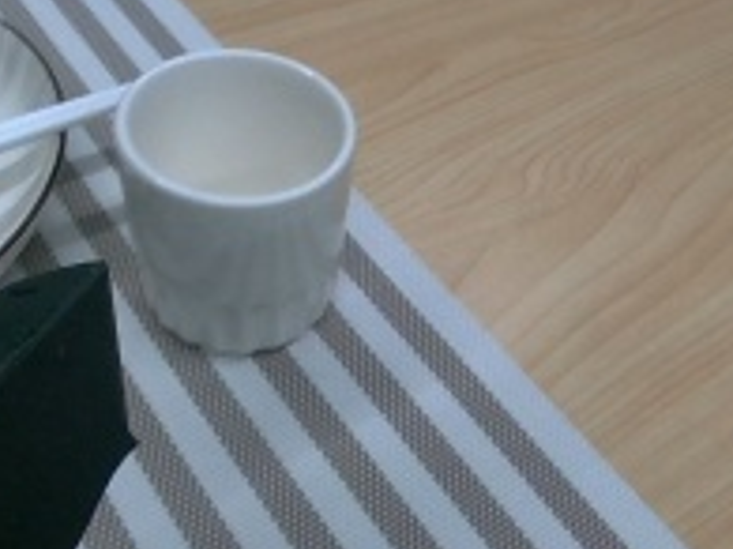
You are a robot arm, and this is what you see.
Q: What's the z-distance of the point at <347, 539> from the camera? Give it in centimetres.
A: About 21.9 cm
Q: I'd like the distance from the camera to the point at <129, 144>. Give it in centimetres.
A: About 21.1 cm
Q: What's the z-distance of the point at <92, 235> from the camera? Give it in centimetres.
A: About 28.1 cm
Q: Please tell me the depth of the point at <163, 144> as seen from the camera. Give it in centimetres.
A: About 24.0 cm
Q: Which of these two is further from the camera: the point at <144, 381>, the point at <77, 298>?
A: The point at <144, 381>
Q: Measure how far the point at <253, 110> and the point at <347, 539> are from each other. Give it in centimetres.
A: About 12.7 cm
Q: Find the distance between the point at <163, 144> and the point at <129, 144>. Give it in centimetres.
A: About 2.9 cm
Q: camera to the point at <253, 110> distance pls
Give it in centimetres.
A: About 24.8 cm
